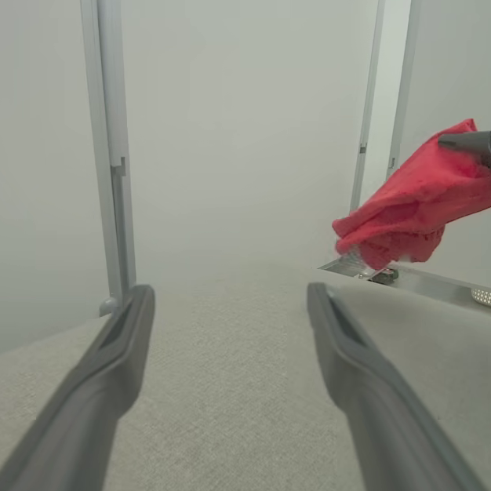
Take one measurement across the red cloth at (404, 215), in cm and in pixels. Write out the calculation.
Real span ≈ 14.7 cm
Edge pixels: (359, 248), (479, 162)
Span in the image = √((479 - 359)² + (248 - 162)²) = 148 px
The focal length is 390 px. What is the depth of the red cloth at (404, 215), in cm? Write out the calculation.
Distance from the camera = focal length · real span / span in the image = 390 · 14.7 / 148 = 38.7 cm
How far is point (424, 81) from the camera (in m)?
1.15
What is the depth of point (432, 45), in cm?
110.2
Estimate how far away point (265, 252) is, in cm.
109.8
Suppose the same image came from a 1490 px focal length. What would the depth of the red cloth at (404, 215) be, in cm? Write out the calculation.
Distance from the camera = focal length · real span / span in the image = 1490 · 14.7 / 148 = 148.0 cm
